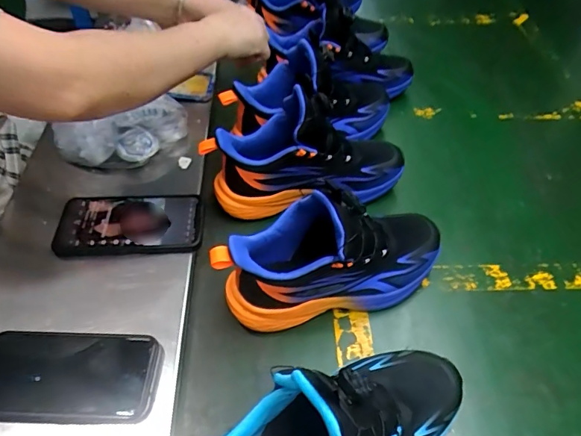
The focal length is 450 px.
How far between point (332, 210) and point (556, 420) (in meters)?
0.29

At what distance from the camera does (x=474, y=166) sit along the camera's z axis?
0.65 meters

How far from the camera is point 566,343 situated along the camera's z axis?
466 mm

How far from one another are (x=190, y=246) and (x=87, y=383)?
6.75 inches

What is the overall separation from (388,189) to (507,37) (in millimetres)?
477

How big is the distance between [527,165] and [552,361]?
0.994 feet

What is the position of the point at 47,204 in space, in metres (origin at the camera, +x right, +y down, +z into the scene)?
(-0.363, -0.021, 0.667)

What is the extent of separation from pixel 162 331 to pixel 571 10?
1.36 metres

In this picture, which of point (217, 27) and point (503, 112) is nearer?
point (217, 27)

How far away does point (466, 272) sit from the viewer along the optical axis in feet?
1.72

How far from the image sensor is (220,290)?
19.37 inches

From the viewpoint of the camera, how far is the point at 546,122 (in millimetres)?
717

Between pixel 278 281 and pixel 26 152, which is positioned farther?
pixel 26 152

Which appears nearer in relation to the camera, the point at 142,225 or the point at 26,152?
the point at 142,225

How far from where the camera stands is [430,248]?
19.37 inches

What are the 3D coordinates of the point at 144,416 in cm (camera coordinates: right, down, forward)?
(-13.3, 18.1, 40.7)

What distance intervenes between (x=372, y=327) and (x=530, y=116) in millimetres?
473

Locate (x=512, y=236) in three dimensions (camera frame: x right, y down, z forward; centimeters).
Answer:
(27.9, 2.3, 56.2)

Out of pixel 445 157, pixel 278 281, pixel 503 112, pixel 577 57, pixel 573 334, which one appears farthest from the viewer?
pixel 577 57

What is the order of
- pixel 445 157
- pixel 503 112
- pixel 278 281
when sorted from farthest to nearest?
pixel 503 112 > pixel 445 157 > pixel 278 281

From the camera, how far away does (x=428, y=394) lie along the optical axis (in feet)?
1.25

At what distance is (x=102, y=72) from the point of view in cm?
42.0

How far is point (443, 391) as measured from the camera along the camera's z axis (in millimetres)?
384
